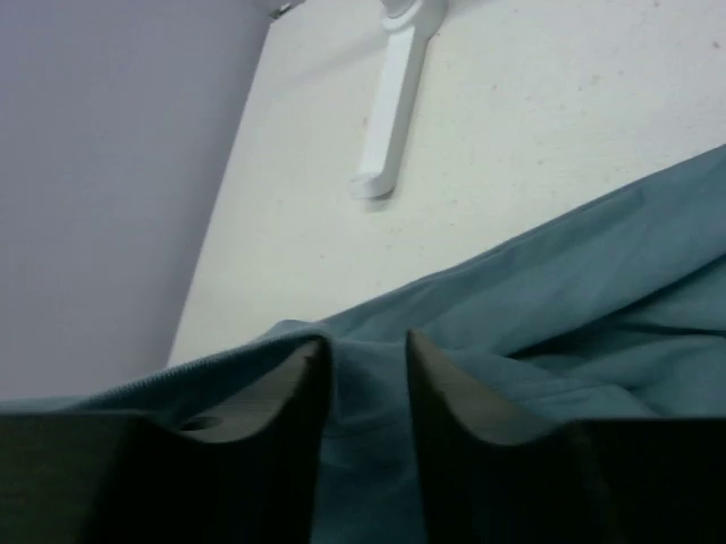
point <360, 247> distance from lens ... 15.2 in.
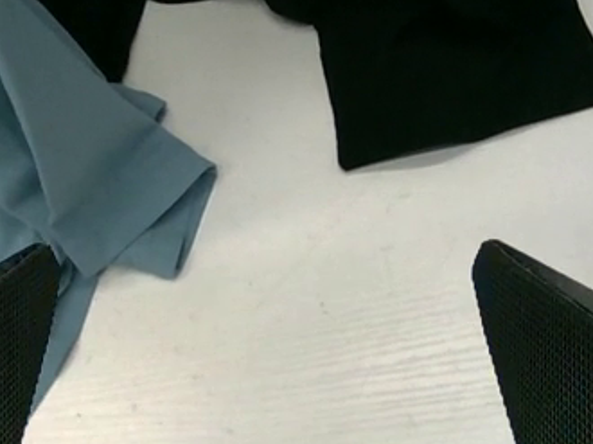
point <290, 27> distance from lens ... 19.1 in.
